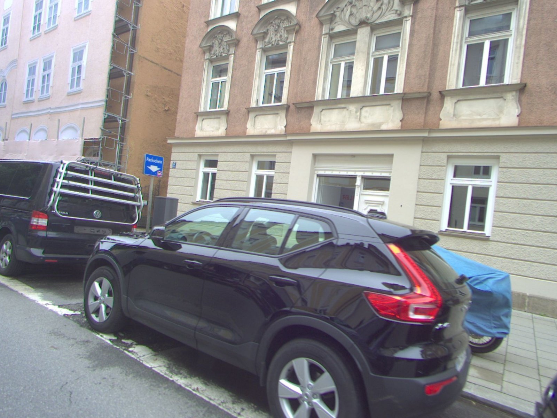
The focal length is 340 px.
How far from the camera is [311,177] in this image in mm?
10382

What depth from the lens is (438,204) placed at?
323 inches

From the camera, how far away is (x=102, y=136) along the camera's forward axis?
1495cm

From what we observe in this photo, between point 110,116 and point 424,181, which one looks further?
point 110,116

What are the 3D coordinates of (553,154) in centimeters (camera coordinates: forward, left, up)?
(698, -577, 111)

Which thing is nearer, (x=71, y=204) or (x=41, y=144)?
(x=71, y=204)

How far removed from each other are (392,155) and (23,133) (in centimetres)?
2035

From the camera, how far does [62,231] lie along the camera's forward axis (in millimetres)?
5726

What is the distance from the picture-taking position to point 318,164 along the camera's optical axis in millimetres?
10462

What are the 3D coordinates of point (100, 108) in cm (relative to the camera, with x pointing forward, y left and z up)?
(1517, 760, 413)

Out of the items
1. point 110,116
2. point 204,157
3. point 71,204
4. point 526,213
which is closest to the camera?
point 71,204

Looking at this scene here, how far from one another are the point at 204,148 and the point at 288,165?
13.0 feet

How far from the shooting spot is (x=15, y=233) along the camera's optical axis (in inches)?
224

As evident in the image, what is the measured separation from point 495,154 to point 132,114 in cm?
1479

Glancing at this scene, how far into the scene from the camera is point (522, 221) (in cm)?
718

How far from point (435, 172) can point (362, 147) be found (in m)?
2.06

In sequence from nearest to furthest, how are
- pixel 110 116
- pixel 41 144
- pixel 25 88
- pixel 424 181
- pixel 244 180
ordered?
pixel 424 181 < pixel 244 180 < pixel 110 116 < pixel 41 144 < pixel 25 88

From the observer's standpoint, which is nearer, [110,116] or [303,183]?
[303,183]

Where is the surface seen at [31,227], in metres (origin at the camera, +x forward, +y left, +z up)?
(5.48, 3.81, -0.29)

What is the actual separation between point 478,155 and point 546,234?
215 cm

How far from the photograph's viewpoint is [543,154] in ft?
23.2

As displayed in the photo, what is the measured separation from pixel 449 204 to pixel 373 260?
7023mm

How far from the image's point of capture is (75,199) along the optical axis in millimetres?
5845
